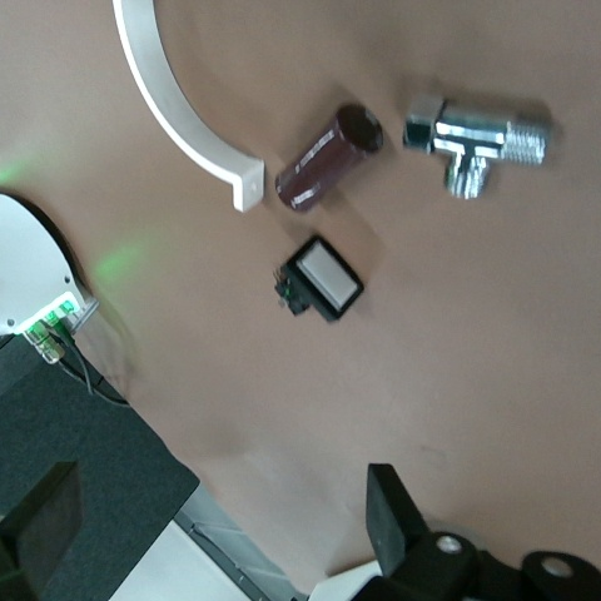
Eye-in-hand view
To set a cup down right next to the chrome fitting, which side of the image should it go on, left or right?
Right.
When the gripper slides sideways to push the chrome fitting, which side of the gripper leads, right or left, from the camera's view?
Right.
